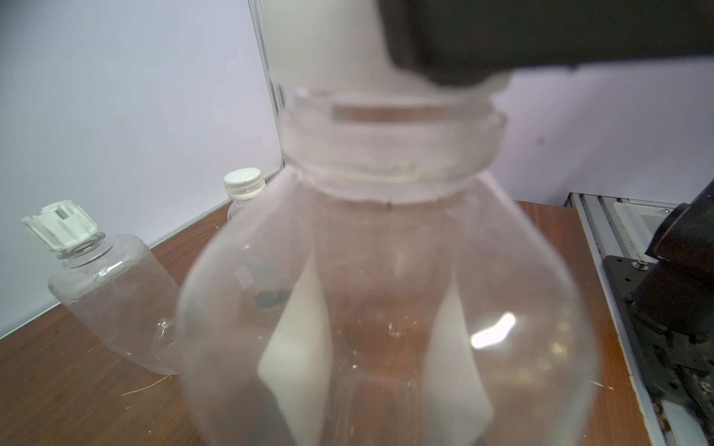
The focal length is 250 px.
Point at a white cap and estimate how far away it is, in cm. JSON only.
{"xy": [244, 183], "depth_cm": 25.4}
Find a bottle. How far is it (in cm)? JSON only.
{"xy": [112, 284], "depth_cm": 21.2}
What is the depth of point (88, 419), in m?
0.245
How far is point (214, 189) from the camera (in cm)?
56.5
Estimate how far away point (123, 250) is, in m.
0.216
